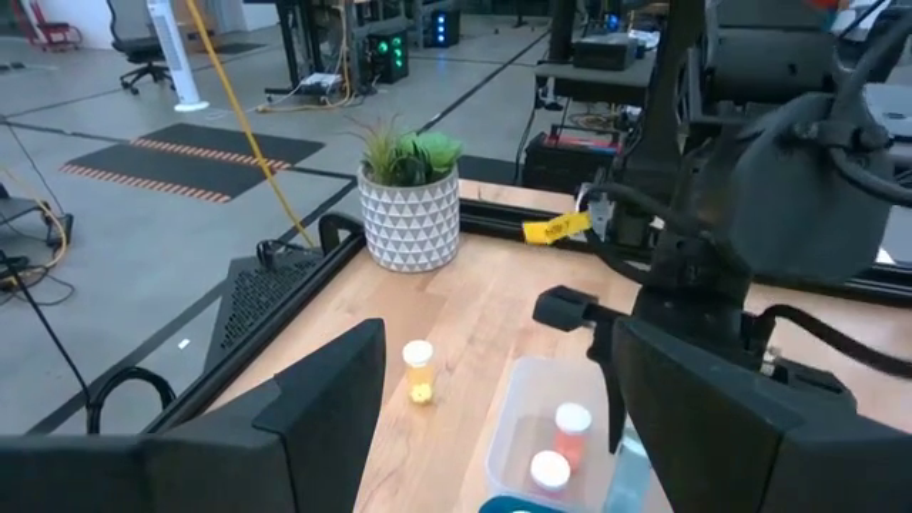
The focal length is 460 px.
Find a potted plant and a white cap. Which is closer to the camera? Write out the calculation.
Potted plant: pixel (406, 171), depth ≈ 55.2 cm
White cap: pixel (572, 418), depth ≈ 35.1 cm
Comparison: 35.1 < 55.2
Closer: white cap
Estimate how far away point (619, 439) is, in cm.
31.3
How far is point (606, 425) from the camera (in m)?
0.417
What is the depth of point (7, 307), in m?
1.876
